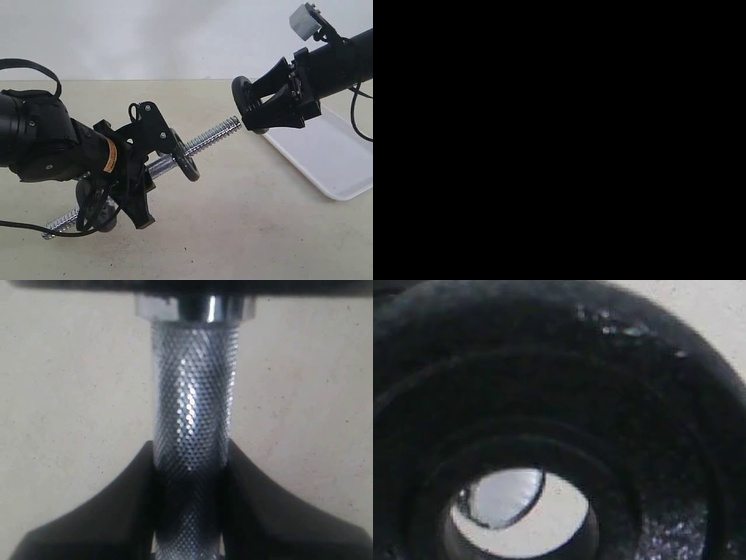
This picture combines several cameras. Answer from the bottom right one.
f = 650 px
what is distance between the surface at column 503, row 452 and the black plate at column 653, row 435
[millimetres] Somewhere around 22 mm.
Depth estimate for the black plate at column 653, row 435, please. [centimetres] Close to 9.7 cm.
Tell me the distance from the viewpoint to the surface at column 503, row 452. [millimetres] About 97 mm from the camera.
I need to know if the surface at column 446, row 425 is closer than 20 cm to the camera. yes
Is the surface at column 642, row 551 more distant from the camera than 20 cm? no
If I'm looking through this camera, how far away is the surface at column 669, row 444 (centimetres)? Somewhere near 9.8 cm.
